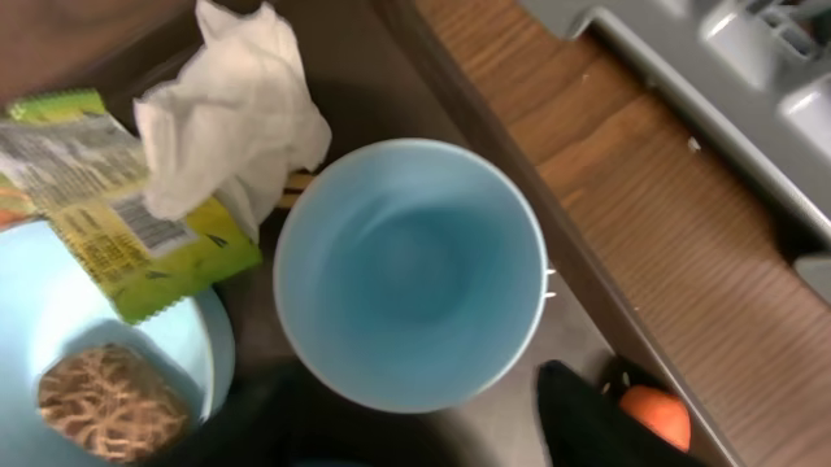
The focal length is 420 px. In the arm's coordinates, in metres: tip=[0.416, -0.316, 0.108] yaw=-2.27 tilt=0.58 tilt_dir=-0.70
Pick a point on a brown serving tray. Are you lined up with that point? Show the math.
Brown serving tray: pixel (394, 91)
Going straight down, the gripper lands at: (415, 356)
Error right in the image ≈ -0.013 m
Error up in the image ≈ 0.117 m
Image right, in the arm's axes = (cos(yaw), sin(yaw)) = (cos(-2.27), sin(-2.27)) = (-0.644, -0.765)
Image up, in the arm's axes = (-sin(yaw), cos(yaw)) = (0.765, -0.644)
Move = error right × image right + error up × image up = -0.013 × (-0.644, -0.765) + 0.117 × (0.765, -0.644) = (0.098, -0.065) m
Target = tip + move = (0.416, -0.316) + (0.098, -0.065) = (0.514, -0.381) m
Distance to move = √(0.098² + (-0.065)²) = 0.118 m
Lined up (within 0.02 m)? 0.118 ≥ 0.02, so no
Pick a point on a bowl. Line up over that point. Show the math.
Bowl: pixel (59, 318)
Going straight down, the gripper lands at: (415, 356)
Error right in the image ≈ -0.164 m
Error up in the image ≈ 0.005 m
Image right, in the arm's axes = (cos(yaw), sin(yaw)) = (cos(-2.27), sin(-2.27)) = (-0.644, -0.765)
Image up, in the arm's axes = (-sin(yaw), cos(yaw)) = (0.765, -0.644)
Move = error right × image right + error up × image up = -0.164 × (-0.644, -0.765) + 0.005 × (0.765, -0.644) = (0.109, 0.122) m
Target = tip + move = (0.416, -0.316) + (0.109, 0.122) = (0.525, -0.194) m
Distance to move = √(0.109² + 0.122²) = 0.164 m
Lined up already (within 0.02 m)? 0.164 ≥ 0.02, so no
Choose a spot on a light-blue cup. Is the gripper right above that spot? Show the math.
Light-blue cup: pixel (382, 221)
Going straight down, the gripper lands at: (415, 356)
Error right in the image ≈ -0.013 m
Error up in the image ≈ 0.045 m
Image right, in the arm's axes = (cos(yaw), sin(yaw)) = (cos(-2.27), sin(-2.27)) = (-0.644, -0.765)
Image up, in the arm's axes = (-sin(yaw), cos(yaw)) = (0.765, -0.644)
Move = error right × image right + error up × image up = -0.013 × (-0.644, -0.765) + 0.045 × (0.765, -0.644) = (0.043, -0.019) m
Target = tip + move = (0.416, -0.316) + (0.043, -0.019) = (0.459, -0.335) m
Distance to move = √(0.043² + (-0.019)²) = 0.047 m
Lined up (within 0.02 m)? 0.047 ≥ 0.02, so no
